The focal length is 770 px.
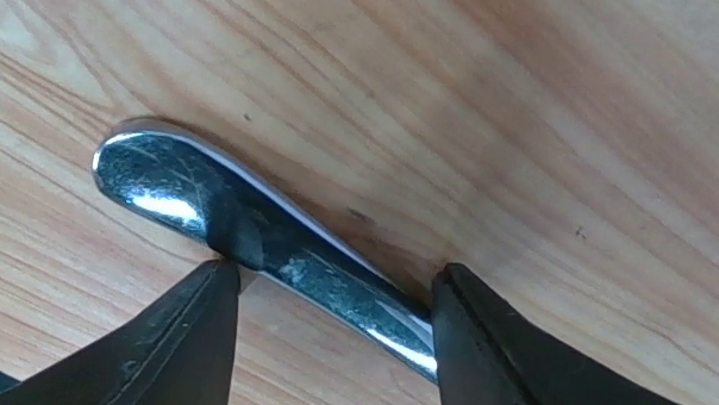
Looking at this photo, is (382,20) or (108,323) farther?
(108,323)

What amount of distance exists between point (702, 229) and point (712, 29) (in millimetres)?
40

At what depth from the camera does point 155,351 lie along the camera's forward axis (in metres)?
0.096

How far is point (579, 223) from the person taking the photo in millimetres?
145

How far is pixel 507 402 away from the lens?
0.083 meters

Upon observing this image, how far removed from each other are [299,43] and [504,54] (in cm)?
3.4

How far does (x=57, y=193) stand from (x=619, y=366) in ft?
0.394

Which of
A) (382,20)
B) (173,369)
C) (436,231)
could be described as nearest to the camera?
(173,369)

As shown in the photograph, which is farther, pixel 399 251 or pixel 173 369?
pixel 399 251

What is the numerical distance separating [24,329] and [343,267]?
0.070m

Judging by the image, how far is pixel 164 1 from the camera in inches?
4.78

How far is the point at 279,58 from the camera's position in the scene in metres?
0.127

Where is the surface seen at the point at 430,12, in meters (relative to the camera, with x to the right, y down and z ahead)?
(0.011, -0.030, 0.123)

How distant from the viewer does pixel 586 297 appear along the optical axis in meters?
0.155

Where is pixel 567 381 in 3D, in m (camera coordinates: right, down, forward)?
(0.023, 0.020, 0.088)

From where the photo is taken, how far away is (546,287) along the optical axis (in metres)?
0.154

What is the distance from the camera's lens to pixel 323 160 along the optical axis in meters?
0.138
